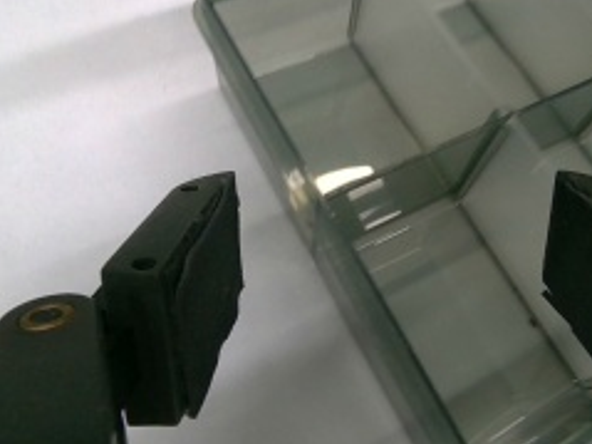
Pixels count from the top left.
**Question:** need distance the spot at pixel column 330, row 21 to the spot at pixel column 578, row 16
Give it in centimeters.
**Answer:** about 7.3 centimetres

**Question:** Estimate the distance between the camera and the spot at pixel column 117, row 236. Give it in centimeters.
**Answer:** about 14.9 centimetres

**Question:** Compute the depth of the spot at pixel column 330, row 21 in camera coordinates. Give it in centimeters.
**Answer:** about 16.4 centimetres

**Question:** State how much farther from the camera the spot at pixel column 130, row 214 is than the spot at pixel column 303, row 440. Give it in centimeters.
**Answer:** about 2.1 centimetres

**Question:** Report the depth value at the spot at pixel column 578, row 16. Give it in centimeters.
**Answer:** about 14.6 centimetres

**Question:** How far is the spot at pixel column 189, row 207 from me, looking through this camera in centimeters?
**Answer:** about 9.0 centimetres

**Question:** Say how far the spot at pixel column 189, row 207 is from the spot at pixel column 303, row 440. Give it in centimeters.
**Answer:** about 7.0 centimetres

**Question:** Estimate the distance that separates the spot at pixel column 117, row 236 and the spot at pixel column 130, row 214. Give it in centimeters.
**Answer:** about 0.7 centimetres

